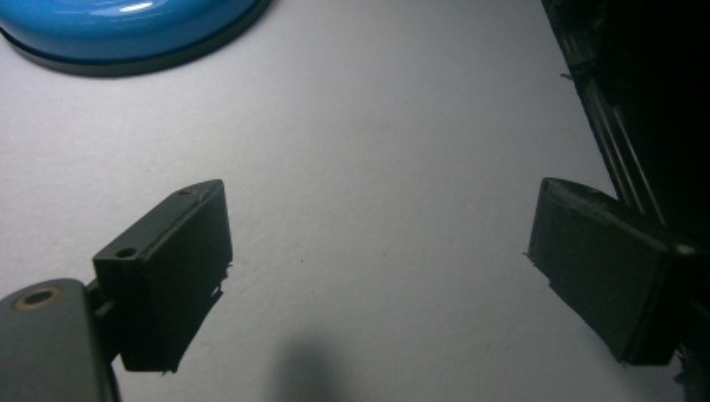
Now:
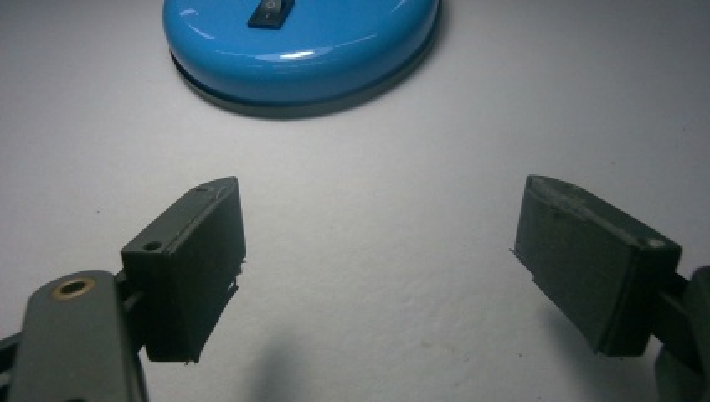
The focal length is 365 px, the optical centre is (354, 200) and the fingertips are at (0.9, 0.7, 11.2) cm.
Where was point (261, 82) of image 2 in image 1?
[91, 39]
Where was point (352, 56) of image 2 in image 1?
[188, 7]
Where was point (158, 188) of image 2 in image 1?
out of view
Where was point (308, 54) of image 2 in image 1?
[146, 6]
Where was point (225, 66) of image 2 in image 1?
[54, 24]
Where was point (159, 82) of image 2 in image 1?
out of view
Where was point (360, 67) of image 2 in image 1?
[193, 22]
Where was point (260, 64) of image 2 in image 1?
[93, 20]
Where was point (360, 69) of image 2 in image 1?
[193, 23]
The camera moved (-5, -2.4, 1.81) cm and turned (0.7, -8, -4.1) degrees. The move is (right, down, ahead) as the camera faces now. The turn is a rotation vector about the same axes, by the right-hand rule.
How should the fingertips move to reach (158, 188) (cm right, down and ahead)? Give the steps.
Same point in image 1: out of view, so can't triangulate
Depth ≈ 14.9 cm
Right of the camera = (x - centre x) * depth / focal length = (158 - 354) * 14.9 / 365 = -8.0 cm
Down from the camera = (y - centre y) * depth / focal length = (188 - 200) * 14.9 / 365 = -0.5 cm
From the fingertips = (right, down, depth) - fingertips = (-8.0, -0.5, 14.9) - (0.9, 0.7, 11.2) = (-8.9, -1.2, 3.7) cm
Between the fingers? no
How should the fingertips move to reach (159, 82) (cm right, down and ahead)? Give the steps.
Same point in image 1: out of view, so can't triangulate
Depth ≈ 18.3 cm
Right of the camera = (x - centre x) * depth / focal length = (159 - 354) * 18.3 / 365 = -9.8 cm
Down from the camera = (y - centre y) * depth / focal length = (82 - 200) * 18.3 / 365 = -5.9 cm
From the fingertips = (right, down, depth) - fingertips = (-9.8, -5.9, 18.3) - (0.9, 0.7, 11.2) = (-10.7, -6.6, 7.1) cm
Between the fingers? no
